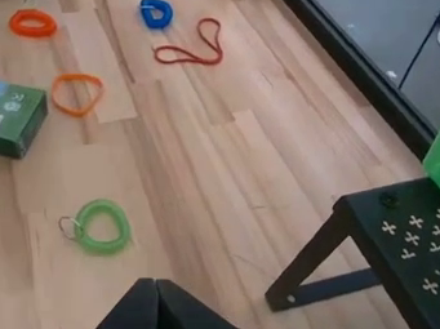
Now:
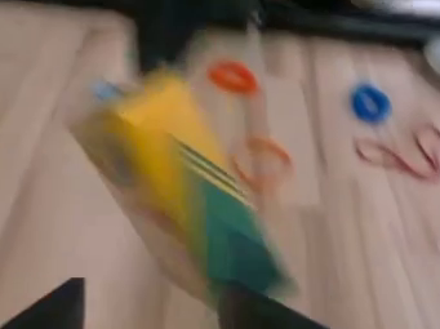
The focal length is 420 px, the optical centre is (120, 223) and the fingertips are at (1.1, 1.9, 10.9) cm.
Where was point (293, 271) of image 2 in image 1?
[126, 172]
